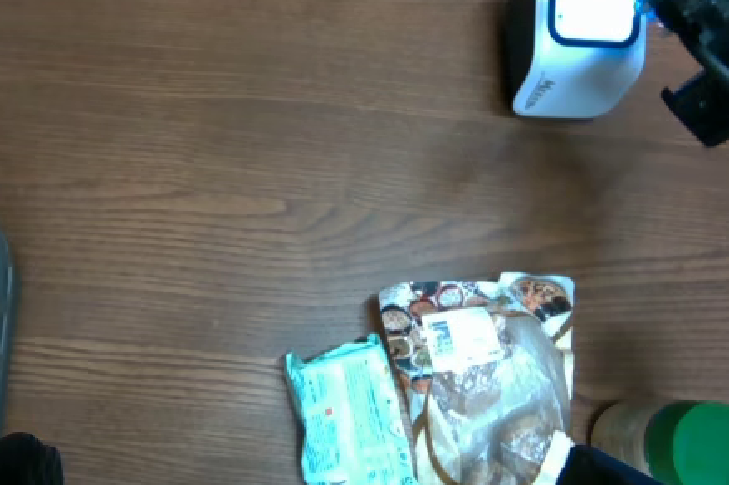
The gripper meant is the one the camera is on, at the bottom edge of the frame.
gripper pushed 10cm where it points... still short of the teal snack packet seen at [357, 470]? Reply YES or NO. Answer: YES
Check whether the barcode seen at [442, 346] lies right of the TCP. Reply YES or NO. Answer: YES
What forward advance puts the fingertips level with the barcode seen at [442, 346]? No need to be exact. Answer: Approximately 24cm.
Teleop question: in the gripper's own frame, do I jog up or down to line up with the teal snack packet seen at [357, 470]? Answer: It's down.
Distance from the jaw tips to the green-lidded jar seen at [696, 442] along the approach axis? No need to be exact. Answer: 17cm.
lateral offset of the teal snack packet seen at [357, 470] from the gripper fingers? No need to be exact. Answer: Approximately 4cm right.
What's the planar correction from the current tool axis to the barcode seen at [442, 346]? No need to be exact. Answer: You'd move 10cm right and 13cm down.
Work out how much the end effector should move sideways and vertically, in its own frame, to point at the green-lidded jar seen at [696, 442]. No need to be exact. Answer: Move the gripper 23cm right and 16cm down.
